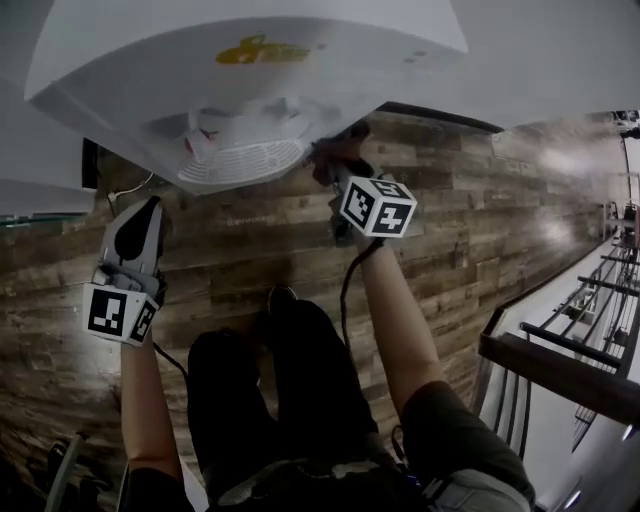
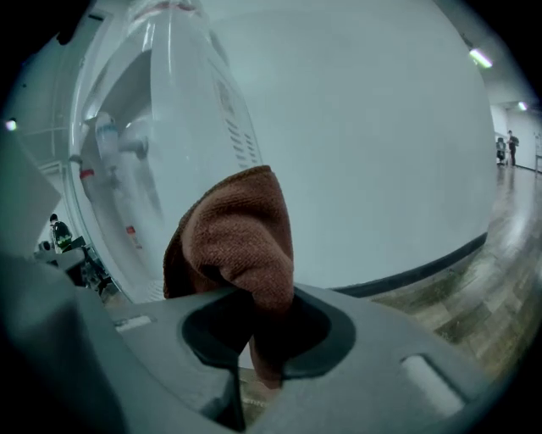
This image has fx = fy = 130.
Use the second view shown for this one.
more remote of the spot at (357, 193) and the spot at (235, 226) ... The spot at (357, 193)
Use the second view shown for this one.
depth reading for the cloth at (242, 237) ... 7.8 centimetres
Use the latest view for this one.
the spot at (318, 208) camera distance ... 35.4 centimetres
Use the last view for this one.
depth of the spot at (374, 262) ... 37.1 centimetres
